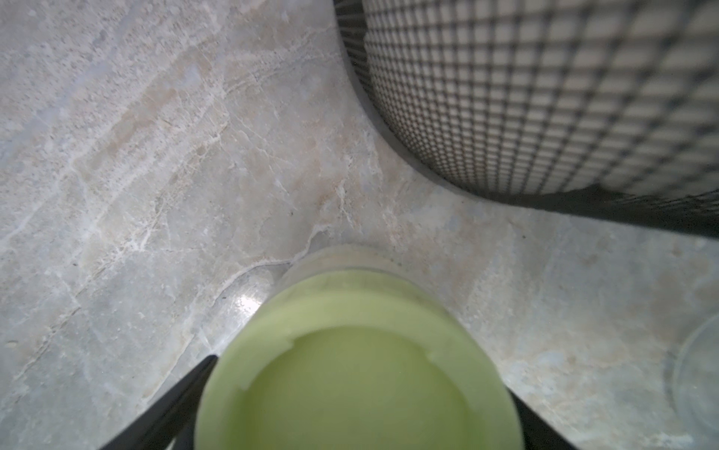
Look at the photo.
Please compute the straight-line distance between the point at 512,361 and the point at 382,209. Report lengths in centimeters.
About 10.7 centimeters
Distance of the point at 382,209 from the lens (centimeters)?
About 13.4 centimeters
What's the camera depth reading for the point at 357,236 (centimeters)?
About 13.5 centimeters
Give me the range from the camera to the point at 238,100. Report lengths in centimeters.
About 13.1 centimeters
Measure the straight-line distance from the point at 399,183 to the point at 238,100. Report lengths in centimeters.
About 9.3 centimeters
